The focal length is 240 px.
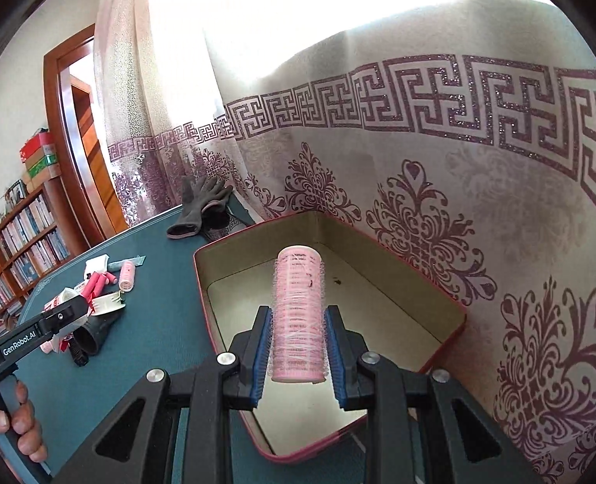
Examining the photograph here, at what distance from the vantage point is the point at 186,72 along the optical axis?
507mm

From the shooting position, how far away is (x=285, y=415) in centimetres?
15.5

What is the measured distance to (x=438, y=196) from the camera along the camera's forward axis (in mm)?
134

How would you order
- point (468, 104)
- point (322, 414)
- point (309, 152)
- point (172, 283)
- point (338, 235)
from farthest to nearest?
point (172, 283), point (338, 235), point (309, 152), point (322, 414), point (468, 104)

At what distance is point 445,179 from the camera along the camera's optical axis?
0.123 meters

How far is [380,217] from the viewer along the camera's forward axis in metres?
0.214

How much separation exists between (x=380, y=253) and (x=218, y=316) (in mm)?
193

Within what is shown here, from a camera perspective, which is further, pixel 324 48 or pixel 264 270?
pixel 264 270

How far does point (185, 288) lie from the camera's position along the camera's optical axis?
31.9 cm

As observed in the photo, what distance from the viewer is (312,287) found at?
11.2 centimetres

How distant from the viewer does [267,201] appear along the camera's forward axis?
30.8 centimetres

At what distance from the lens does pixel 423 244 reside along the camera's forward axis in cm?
17.3

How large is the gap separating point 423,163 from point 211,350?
25.6 centimetres

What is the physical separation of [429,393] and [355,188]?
200 mm

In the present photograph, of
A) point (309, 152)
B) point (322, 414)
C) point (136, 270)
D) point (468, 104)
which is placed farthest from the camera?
point (136, 270)

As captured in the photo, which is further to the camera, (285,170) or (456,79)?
(285,170)

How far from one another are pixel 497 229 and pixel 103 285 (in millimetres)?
516

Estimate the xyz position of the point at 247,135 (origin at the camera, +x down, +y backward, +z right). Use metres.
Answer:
(-0.124, -0.254, -0.058)

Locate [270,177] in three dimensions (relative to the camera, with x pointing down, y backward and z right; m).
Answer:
(-0.081, -0.288, -0.035)

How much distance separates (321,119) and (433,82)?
13.3 cm

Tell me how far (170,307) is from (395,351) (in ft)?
0.941

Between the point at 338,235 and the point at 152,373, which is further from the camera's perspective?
the point at 338,235

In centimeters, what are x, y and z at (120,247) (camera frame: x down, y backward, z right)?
(0.8, -48.8, -45.5)
